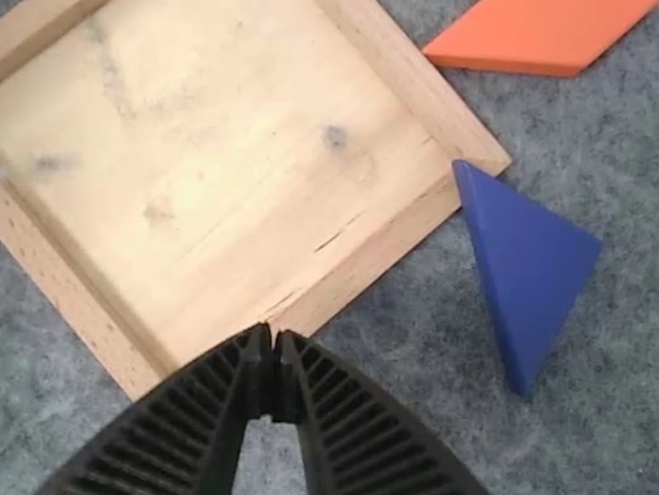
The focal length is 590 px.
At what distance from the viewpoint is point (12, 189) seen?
16.5 centimetres

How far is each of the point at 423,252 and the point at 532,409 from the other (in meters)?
0.05

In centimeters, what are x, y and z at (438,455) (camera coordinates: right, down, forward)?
(1.7, 3.2, 9.2)

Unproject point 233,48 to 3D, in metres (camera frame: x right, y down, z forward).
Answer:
(-0.029, -0.059, 0.175)

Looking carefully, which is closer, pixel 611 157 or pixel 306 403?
pixel 306 403

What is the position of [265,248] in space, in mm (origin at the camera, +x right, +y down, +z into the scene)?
(-18, 0, 170)

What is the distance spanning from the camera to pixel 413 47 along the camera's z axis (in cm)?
17.5

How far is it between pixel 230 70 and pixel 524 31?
87 millimetres

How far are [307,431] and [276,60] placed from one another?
0.375 ft

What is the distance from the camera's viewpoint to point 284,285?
0.554 feet

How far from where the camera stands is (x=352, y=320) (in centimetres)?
17.2

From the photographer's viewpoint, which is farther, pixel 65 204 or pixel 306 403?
pixel 65 204

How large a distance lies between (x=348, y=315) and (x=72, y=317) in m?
0.08

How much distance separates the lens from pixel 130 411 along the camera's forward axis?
0.317 feet

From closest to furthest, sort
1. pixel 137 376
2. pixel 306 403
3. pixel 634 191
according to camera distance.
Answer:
1. pixel 306 403
2. pixel 137 376
3. pixel 634 191

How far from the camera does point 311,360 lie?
0.12 metres

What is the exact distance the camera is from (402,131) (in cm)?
17.6

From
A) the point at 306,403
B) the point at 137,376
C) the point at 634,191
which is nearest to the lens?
the point at 306,403

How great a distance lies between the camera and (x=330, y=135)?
6.81 inches

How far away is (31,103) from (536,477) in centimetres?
18.0

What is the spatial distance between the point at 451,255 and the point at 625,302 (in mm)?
53

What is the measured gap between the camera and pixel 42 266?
16.1 cm
